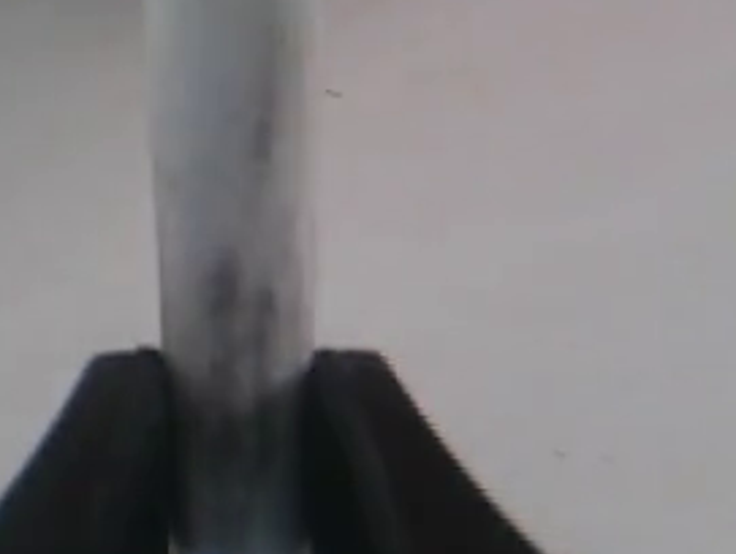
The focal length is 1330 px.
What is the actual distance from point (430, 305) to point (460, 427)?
0.078 ft

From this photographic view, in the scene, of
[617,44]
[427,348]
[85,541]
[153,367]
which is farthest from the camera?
[427,348]

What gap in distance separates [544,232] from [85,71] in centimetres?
8.7

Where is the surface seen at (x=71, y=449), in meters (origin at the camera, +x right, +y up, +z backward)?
(-0.022, -0.013, -0.098)

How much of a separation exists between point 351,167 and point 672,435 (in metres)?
0.072

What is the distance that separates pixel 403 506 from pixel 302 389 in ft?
0.077

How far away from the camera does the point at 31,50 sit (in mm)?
239

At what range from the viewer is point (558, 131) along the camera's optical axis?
0.231m

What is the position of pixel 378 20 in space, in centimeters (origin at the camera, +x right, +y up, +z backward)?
(0.2, 4.4, -22.7)

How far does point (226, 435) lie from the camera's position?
110mm

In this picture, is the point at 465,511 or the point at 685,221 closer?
the point at 465,511

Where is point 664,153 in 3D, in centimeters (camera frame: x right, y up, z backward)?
(4.9, 2.1, -22.9)

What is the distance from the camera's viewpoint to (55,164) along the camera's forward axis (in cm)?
24.6

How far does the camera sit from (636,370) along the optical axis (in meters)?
0.244

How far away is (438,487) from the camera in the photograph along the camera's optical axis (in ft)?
0.311

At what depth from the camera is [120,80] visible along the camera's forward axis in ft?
0.783

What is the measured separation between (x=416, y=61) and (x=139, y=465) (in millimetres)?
144

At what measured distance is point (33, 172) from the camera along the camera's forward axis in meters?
0.248

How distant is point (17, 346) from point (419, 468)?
0.180 metres

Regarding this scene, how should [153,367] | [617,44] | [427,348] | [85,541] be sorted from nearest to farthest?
1. [85,541]
2. [153,367]
3. [617,44]
4. [427,348]

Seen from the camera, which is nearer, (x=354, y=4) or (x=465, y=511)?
(x=465, y=511)

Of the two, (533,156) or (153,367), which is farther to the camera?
(533,156)

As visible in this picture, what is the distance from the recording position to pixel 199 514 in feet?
0.369
